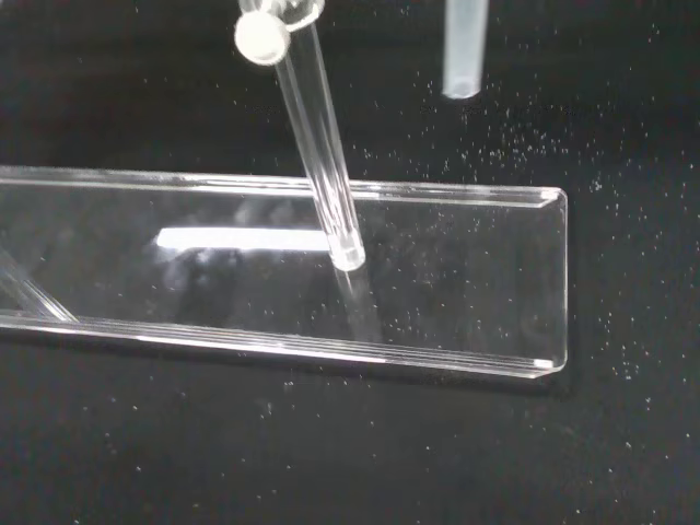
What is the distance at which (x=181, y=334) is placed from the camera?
30.9 centimetres

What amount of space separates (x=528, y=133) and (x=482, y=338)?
125mm

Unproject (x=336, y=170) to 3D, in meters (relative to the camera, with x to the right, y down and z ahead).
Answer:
(-0.006, -0.036, 0.259)

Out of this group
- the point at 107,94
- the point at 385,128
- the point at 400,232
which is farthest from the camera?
the point at 107,94

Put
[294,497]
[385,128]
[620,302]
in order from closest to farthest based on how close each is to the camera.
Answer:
[294,497] < [620,302] < [385,128]

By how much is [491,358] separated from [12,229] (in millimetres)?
258

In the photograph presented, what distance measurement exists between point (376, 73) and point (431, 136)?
0.06 meters

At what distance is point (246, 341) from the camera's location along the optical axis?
11.88 inches

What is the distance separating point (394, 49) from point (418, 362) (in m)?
0.21

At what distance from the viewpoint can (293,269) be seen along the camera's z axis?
1.050ft

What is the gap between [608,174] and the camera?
0.33 meters

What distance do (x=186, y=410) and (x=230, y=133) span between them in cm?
16.7

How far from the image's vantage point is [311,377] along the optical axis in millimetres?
290

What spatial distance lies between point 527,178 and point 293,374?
15.2 centimetres

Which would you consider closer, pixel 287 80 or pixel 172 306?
pixel 287 80

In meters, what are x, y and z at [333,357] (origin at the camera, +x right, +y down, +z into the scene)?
(-0.009, 0.041, 0.292)

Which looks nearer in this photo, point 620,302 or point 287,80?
point 287,80

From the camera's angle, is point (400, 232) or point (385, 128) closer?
point (400, 232)

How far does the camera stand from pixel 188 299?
31.9 cm

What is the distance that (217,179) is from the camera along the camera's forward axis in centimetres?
36.0

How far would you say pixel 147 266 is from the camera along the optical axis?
33.3 centimetres

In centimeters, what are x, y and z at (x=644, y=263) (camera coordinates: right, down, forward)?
(13.0, 0.0, 30.0)

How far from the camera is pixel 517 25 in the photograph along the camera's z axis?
40.1 cm
